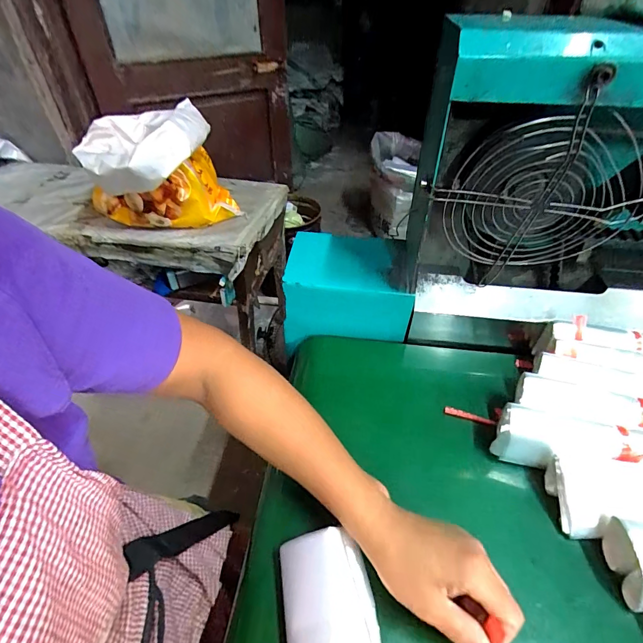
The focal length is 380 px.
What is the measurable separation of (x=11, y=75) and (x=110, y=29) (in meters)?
0.334

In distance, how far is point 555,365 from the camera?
1.354 ft

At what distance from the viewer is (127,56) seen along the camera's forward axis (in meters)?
1.252

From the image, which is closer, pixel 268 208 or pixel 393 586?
pixel 393 586

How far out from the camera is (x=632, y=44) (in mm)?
282

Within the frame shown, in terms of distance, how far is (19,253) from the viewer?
0.217 m

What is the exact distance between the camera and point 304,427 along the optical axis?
325mm

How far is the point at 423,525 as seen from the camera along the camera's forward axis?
0.296m

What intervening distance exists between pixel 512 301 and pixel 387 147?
5.501 ft

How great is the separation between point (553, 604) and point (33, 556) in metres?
0.372

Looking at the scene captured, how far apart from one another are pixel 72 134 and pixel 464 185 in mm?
1398

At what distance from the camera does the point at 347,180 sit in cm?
226.9

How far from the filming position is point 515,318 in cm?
47.7

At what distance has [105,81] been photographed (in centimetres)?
125.4

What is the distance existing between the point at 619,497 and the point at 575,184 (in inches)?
11.13

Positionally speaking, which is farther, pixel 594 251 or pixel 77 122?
pixel 77 122

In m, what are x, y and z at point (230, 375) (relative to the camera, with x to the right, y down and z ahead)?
(-0.078, 0.047, 0.329)

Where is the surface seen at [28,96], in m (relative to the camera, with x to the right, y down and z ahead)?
(-0.917, -0.704, 1.196)

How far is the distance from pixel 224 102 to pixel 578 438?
5.420 feet

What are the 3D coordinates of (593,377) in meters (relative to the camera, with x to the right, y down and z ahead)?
(0.283, 0.058, 0.397)

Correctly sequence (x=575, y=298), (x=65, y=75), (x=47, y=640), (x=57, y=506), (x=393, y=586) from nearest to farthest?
(x=47, y=640) < (x=57, y=506) < (x=393, y=586) < (x=575, y=298) < (x=65, y=75)

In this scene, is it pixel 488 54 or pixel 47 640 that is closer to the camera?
pixel 47 640

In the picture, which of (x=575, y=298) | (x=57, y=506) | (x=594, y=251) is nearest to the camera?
(x=57, y=506)
